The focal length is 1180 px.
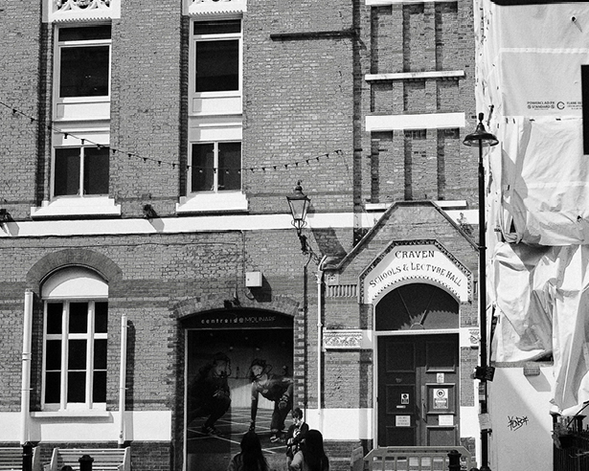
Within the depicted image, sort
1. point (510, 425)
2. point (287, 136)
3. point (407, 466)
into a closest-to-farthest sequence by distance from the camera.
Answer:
point (510, 425) < point (407, 466) < point (287, 136)

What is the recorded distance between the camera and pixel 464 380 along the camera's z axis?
84.1 ft

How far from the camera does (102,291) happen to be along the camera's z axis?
2748cm

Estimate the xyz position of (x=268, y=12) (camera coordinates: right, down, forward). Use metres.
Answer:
(-0.57, -5.10, 27.46)

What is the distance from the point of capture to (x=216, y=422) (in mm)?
26999

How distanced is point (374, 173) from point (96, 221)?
644 cm

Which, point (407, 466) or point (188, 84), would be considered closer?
point (407, 466)

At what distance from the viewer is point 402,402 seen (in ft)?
85.4

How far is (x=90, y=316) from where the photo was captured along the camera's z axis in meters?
27.5

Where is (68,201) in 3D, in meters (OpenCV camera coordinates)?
(-5.17, -0.77, 27.88)

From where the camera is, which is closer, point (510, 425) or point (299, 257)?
point (510, 425)

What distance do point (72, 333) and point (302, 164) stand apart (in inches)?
258

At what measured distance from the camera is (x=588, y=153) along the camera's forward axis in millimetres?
3039

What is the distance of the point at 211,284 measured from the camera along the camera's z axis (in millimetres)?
26718

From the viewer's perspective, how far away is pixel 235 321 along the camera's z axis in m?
26.9

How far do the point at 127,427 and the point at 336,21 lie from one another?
33.5 ft

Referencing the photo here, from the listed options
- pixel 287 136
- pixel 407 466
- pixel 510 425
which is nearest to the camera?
pixel 510 425

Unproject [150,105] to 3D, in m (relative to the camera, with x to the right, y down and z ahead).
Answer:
(-3.25, -2.95, 27.49)

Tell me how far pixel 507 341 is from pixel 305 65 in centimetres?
1178

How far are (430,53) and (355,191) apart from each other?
361 cm

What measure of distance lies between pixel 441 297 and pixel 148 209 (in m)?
6.87

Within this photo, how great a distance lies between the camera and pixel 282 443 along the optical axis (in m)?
26.5

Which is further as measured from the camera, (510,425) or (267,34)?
(267,34)
